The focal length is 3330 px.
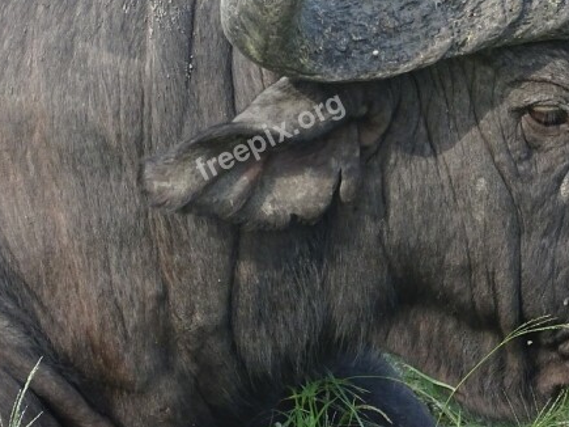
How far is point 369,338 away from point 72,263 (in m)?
0.89

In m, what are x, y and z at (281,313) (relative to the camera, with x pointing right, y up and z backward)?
(-0.01, -0.25, -8.40)

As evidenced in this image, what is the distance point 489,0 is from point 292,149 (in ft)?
1.99

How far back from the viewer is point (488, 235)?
27.4ft

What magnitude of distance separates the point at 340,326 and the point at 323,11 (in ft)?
4.02

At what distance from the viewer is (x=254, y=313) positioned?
8.39 m

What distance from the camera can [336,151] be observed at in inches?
316

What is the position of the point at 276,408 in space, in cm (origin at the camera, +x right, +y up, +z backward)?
(-2, -55, -942)

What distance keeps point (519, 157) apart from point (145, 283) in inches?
38.5

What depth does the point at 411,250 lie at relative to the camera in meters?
8.40

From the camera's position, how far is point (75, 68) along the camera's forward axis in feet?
26.8

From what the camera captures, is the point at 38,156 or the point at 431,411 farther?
the point at 431,411

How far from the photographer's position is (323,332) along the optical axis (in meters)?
8.53

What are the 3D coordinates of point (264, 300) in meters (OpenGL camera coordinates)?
(-0.05, -0.22, -8.35)

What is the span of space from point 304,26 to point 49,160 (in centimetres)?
101

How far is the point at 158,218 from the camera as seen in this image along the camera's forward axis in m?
8.20

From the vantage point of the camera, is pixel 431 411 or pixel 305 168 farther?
pixel 431 411

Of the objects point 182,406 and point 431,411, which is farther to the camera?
point 431,411

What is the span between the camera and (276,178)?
7933 millimetres

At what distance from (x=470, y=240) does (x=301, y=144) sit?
2.14ft

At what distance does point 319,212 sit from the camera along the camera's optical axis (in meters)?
8.02
